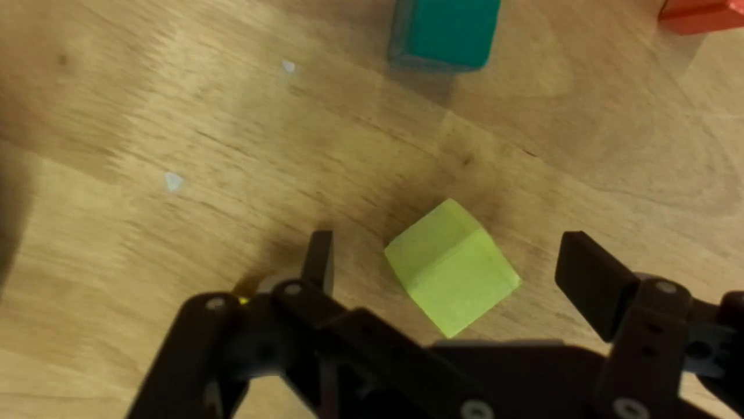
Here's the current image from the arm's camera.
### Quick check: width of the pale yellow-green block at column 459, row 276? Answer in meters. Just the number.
0.034

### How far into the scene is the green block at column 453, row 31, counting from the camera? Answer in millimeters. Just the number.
119

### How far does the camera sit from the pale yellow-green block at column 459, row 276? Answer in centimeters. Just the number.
14.3

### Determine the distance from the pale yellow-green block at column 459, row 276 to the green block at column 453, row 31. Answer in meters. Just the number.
0.076

